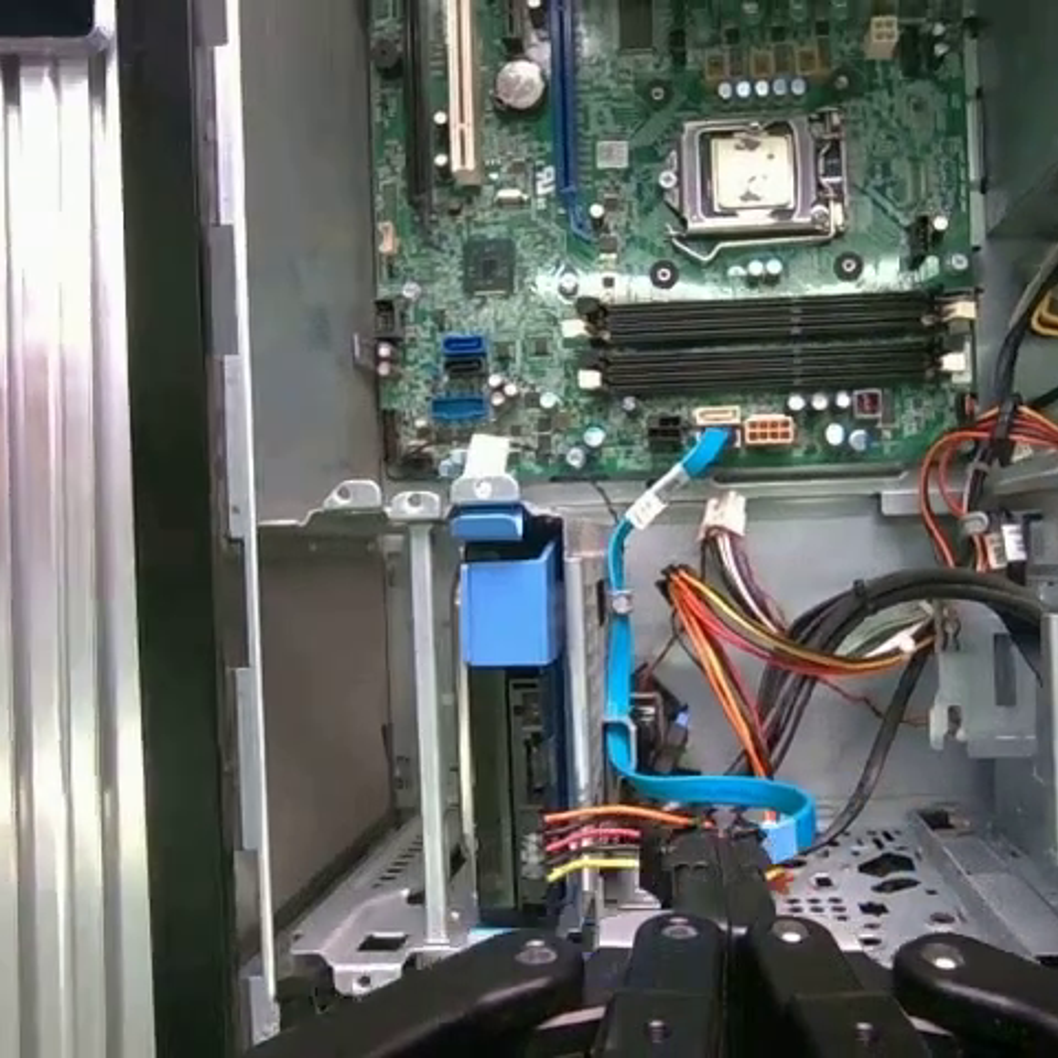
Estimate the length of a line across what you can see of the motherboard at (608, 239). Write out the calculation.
Actual span ≈ 25.1 cm
Edges: (378, 239), (970, 239)
Span in pixels = 970 - 378 = 592 px
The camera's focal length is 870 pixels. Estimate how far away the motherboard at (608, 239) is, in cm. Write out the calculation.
Distance = focal length * actual span / span in pixels = 870 * 25.1 / 592 = 36.9 cm
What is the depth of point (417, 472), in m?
0.374
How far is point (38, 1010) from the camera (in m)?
0.397
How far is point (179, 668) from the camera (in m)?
0.213
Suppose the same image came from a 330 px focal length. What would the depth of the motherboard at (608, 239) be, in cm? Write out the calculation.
Distance = focal length * actual span / span in pixels = 330 * 25.1 / 592 = 14.0 cm
